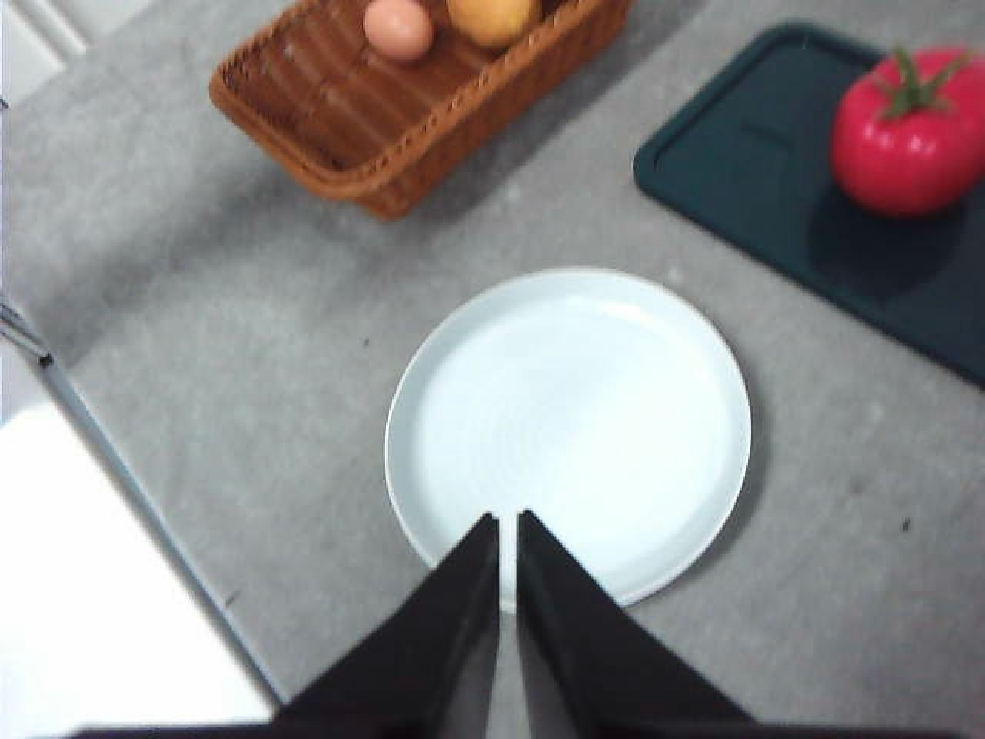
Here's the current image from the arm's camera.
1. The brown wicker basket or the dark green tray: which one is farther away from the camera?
the brown wicker basket
